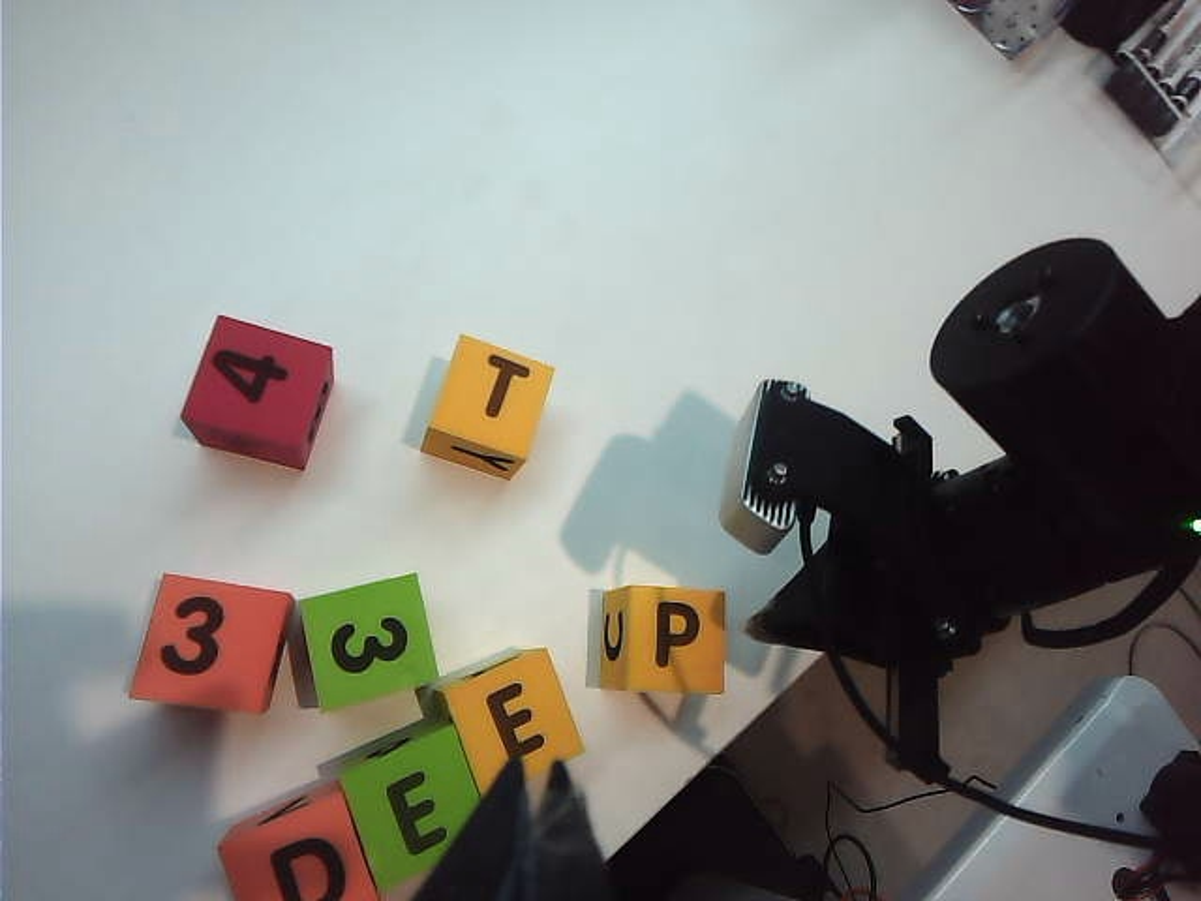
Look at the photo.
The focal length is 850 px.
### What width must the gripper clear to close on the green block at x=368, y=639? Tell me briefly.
That'd be about 0.051m.

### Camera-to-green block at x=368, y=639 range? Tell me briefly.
About 0.372m from the camera.

